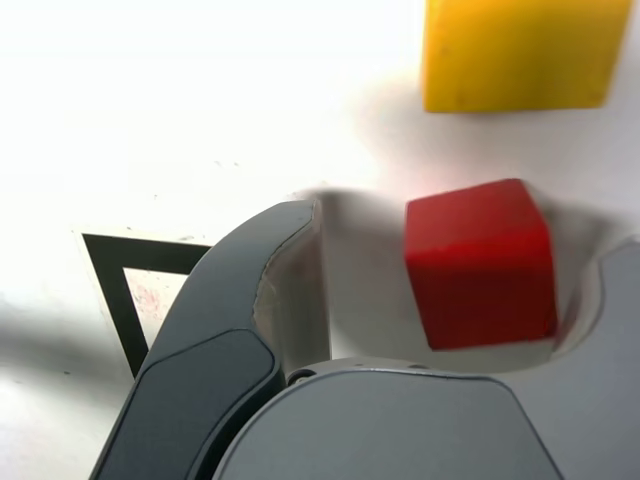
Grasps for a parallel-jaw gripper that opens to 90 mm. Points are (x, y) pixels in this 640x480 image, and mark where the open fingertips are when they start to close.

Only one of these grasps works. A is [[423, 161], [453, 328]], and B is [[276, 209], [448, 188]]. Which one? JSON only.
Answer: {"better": "A", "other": "finger_hits_object"}

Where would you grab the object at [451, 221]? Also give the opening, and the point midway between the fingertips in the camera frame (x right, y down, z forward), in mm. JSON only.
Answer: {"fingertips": [[386, 262], [568, 231]], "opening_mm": 63, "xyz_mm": [56, 3, 141]}

